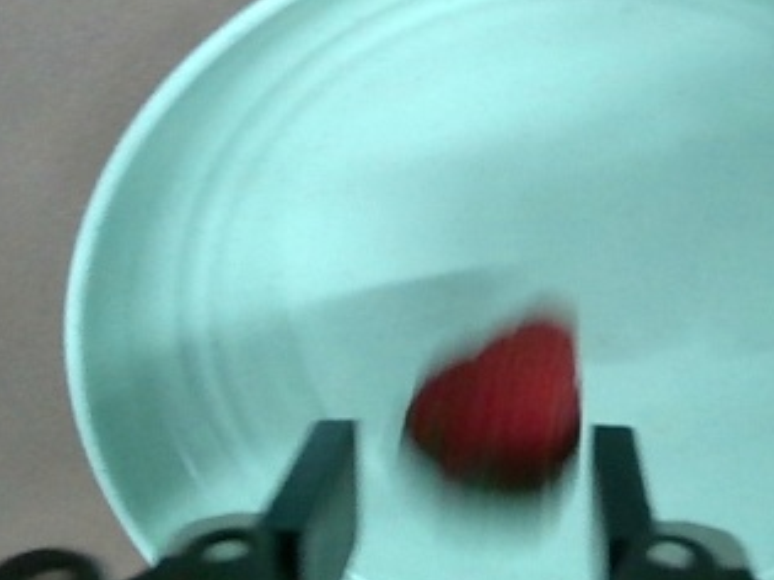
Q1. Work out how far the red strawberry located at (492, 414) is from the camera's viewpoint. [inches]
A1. 6.5 in

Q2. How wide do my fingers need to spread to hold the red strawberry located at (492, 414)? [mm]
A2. 30 mm

